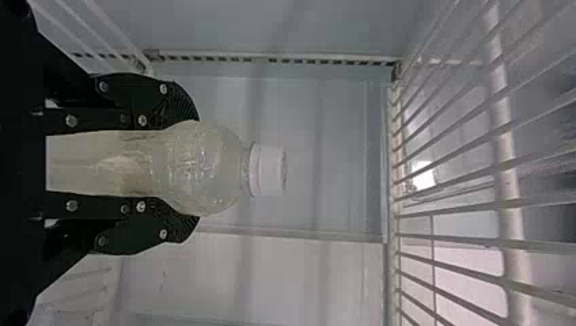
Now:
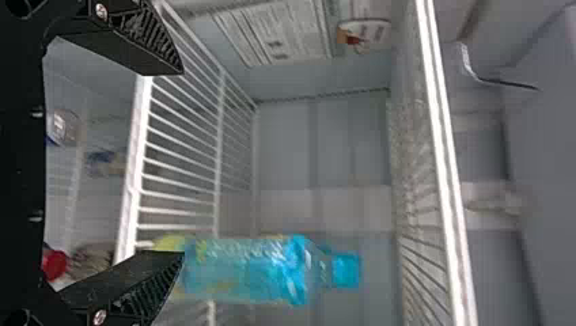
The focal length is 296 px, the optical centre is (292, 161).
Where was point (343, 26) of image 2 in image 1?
out of view
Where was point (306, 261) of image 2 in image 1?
moved
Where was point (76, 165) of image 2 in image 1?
out of view
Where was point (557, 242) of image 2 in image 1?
out of view
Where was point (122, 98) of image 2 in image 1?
out of view
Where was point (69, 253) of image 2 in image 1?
out of view
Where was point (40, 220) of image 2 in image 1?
on the gripper
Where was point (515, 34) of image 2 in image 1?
out of view
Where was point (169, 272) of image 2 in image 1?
on the gripper
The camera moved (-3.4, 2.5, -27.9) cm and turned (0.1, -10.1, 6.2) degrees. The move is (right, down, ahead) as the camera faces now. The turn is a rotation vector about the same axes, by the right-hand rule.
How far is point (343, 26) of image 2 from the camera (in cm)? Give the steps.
In image 1: out of view, so can't triangulate
Estimated depth ≈ 39.4 cm
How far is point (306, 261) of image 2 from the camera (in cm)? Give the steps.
In image 1: it moved, so can't triangulate
Estimated depth ≈ 25.7 cm
